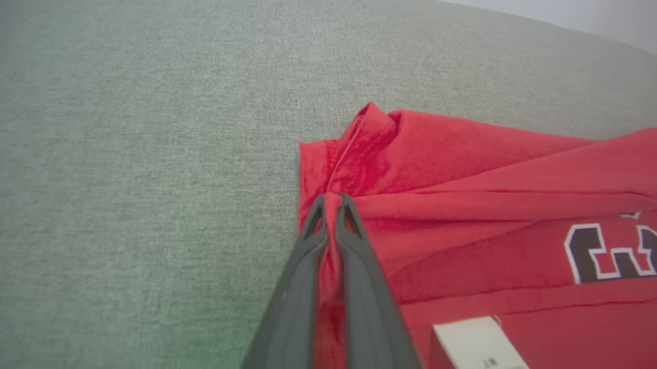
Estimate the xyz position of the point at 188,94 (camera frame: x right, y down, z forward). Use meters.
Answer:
(-0.080, -0.058, 0.137)

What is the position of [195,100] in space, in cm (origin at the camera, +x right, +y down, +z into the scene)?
(-7.5, -5.4, 13.6)

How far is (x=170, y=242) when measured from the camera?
0.103 meters

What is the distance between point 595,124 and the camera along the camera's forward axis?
0.619 ft

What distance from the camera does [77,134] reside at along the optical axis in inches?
4.61

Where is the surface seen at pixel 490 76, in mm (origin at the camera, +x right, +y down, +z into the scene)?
(128, -96, 194)

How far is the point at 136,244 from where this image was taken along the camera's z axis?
0.101 meters

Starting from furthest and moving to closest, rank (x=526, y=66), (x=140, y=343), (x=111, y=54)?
(x=526, y=66) > (x=111, y=54) > (x=140, y=343)

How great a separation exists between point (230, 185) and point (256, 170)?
0.014 metres

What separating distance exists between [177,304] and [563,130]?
263mm

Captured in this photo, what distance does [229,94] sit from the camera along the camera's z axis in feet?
0.462

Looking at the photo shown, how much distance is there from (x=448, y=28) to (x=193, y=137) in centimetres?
24.4

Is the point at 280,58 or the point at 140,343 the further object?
the point at 280,58

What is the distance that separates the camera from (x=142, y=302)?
94mm

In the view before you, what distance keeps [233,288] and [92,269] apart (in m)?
0.057

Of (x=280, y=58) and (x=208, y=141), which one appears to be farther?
(x=280, y=58)

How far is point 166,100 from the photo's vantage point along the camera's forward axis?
13.3cm

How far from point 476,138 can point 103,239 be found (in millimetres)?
195

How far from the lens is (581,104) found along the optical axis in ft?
0.656

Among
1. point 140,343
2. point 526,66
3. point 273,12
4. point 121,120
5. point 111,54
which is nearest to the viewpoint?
point 140,343

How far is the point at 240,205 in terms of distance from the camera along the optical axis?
0.374 feet

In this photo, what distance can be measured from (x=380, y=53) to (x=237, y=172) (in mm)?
141

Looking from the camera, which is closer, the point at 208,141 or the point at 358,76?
the point at 208,141
